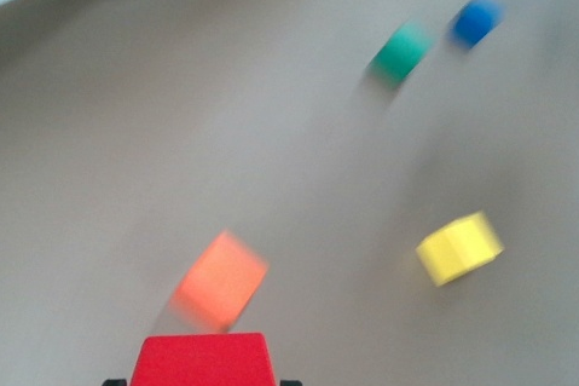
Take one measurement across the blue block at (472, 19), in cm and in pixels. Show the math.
Physical size ≈ 5.9 cm
Edge pixels: (462, 9), (487, 35)
Apparent size = √((487 - 462)² + (35 - 9)²) = 36 px
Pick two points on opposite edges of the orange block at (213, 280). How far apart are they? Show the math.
Physical size ≈ 5.1 cm
Edge pixels: (192, 265), (247, 304)
Apparent size = √((247 - 192)² + (304 - 265)²) = 67 px
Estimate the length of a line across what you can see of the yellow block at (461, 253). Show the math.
Physical size ≈ 5.2 cm
Edge pixels: (446, 225), (470, 271)
Apparent size = √((470 - 446)² + (271 - 225)²) = 52 px
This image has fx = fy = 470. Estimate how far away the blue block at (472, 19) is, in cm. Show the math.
Distance = focal length · physical size / apparent size = 470 · 5.9 / 36 = 77.0 cm
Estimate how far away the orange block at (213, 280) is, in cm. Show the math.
Distance = focal length · physical size / apparent size = 470 · 5.1 / 67 = 35.8 cm
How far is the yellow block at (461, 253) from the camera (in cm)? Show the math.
Distance = focal length · physical size / apparent size = 470 · 5.2 / 52 = 47.0 cm
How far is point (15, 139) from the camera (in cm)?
40.2
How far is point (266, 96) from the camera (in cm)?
54.1
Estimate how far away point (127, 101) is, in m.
0.47
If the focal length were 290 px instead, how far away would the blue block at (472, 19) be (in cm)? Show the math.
Distance = focal length · physical size / apparent size = 290 · 5.9 / 36 = 47.5 cm
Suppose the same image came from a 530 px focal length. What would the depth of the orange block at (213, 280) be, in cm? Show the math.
Distance = focal length · physical size / apparent size = 530 · 5.1 / 67 = 40.3 cm
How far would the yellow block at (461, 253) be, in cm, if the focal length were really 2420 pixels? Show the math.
Distance = focal length · physical size / apparent size = 2420 · 5.2 / 52 = 242.0 cm
